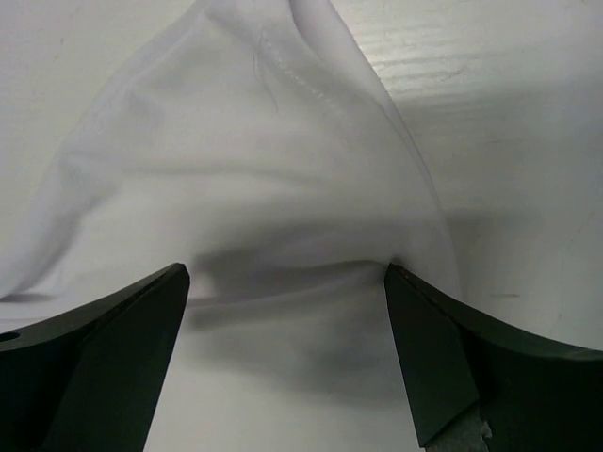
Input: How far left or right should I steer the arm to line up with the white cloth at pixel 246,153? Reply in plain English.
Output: The side-to-side move that centers the gripper on the white cloth at pixel 246,153 is 1.6 centimeters to the left.
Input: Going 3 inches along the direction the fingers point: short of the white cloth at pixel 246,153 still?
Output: No.
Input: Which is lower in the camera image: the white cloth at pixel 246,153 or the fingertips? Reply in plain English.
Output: The fingertips are lower in the camera image.
